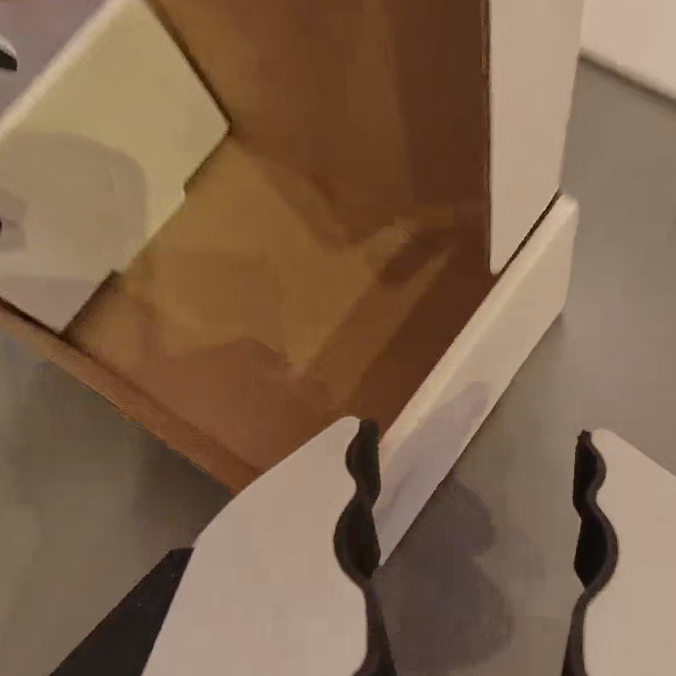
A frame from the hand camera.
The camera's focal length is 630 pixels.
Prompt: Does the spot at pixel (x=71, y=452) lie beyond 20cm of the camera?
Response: yes

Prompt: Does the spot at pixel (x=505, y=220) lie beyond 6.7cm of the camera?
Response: yes

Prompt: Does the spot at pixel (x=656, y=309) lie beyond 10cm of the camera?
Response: yes

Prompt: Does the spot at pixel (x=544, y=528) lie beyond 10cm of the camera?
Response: yes

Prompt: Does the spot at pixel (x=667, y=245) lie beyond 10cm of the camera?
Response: yes

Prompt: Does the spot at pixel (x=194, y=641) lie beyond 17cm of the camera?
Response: no

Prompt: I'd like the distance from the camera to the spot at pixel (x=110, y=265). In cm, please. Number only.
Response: 25.9

